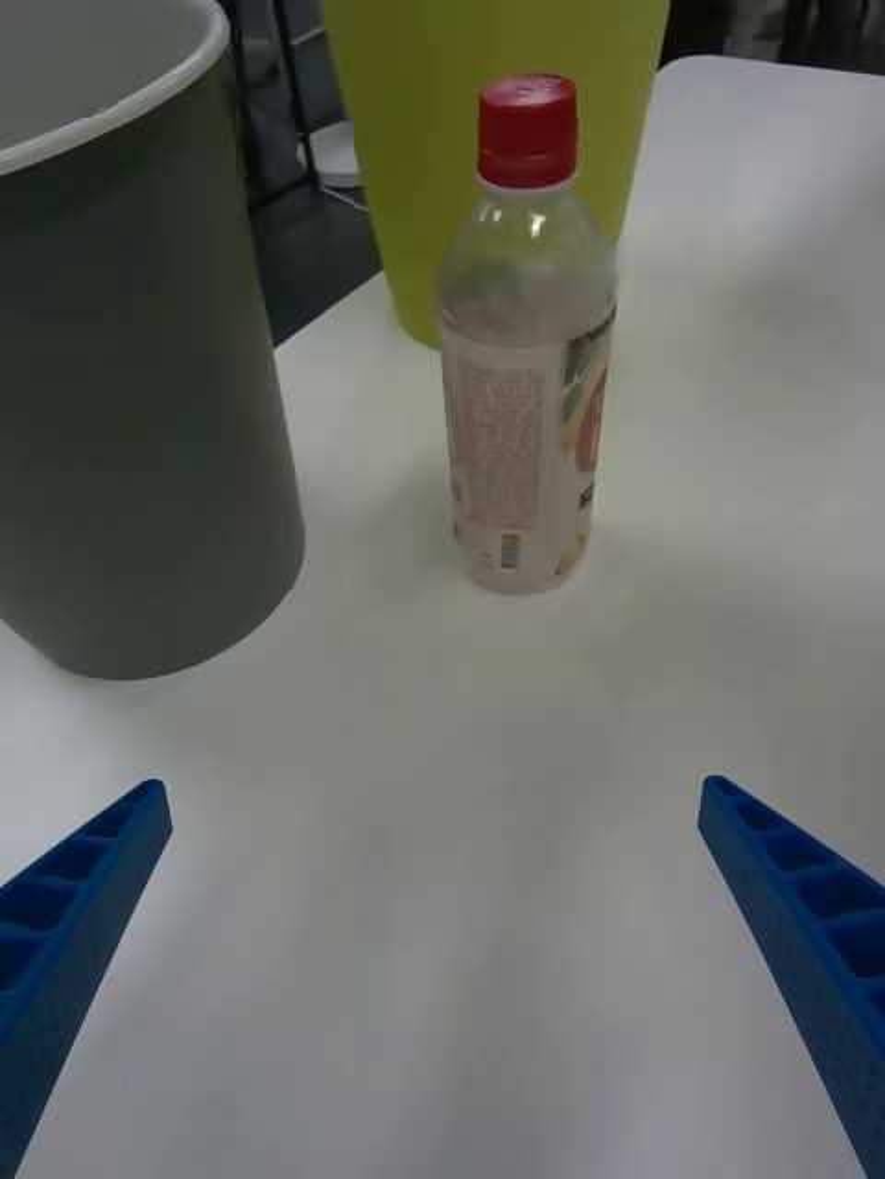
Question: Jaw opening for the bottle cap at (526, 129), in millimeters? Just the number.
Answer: 29

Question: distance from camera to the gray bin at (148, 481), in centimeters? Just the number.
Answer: 26.5

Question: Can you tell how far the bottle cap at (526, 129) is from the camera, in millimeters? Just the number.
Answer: 213

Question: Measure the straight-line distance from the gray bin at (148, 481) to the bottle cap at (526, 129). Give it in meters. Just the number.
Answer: 0.172

